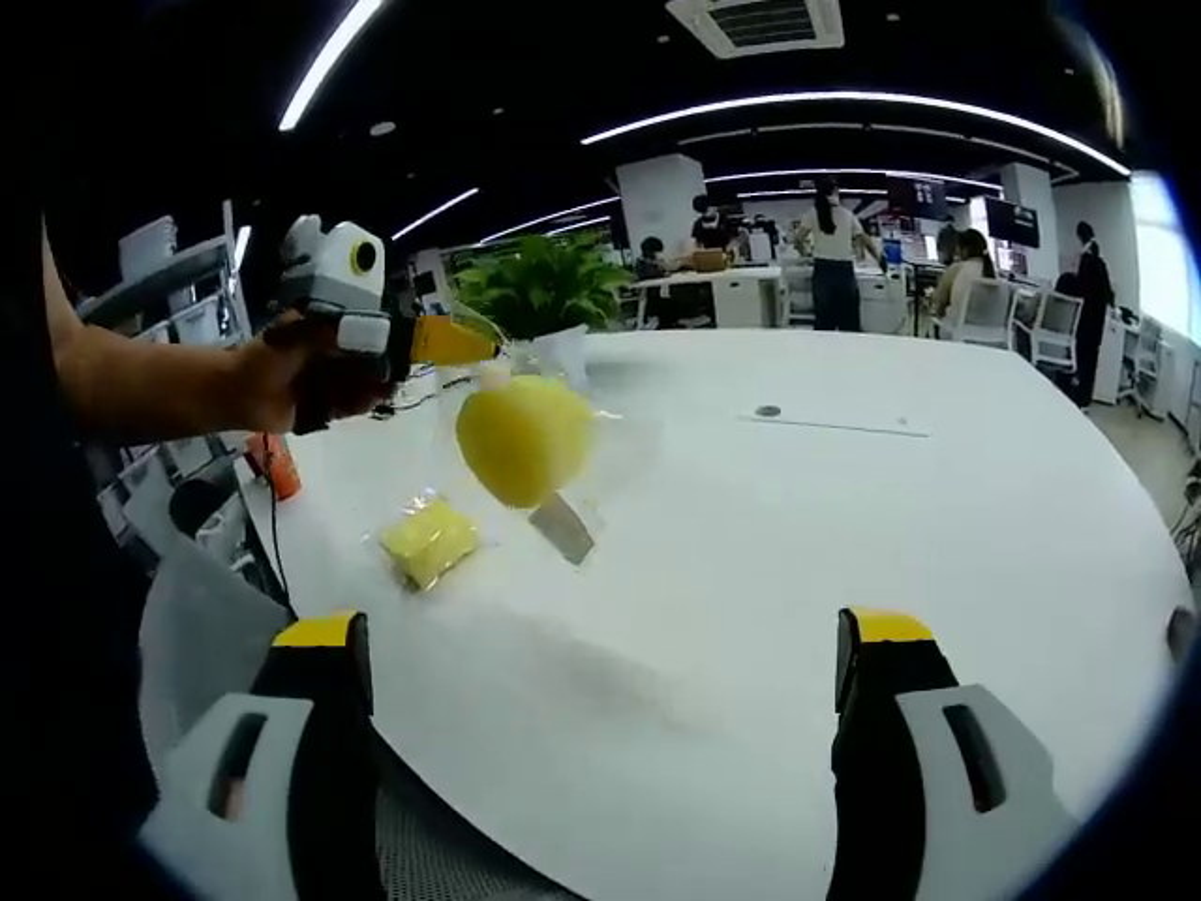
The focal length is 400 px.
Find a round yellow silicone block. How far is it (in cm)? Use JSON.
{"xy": [522, 430], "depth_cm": 20.8}
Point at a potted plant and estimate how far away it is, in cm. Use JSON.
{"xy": [545, 291], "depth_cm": 68.2}
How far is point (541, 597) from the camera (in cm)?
32.0
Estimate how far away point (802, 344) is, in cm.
89.4
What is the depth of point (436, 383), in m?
1.194
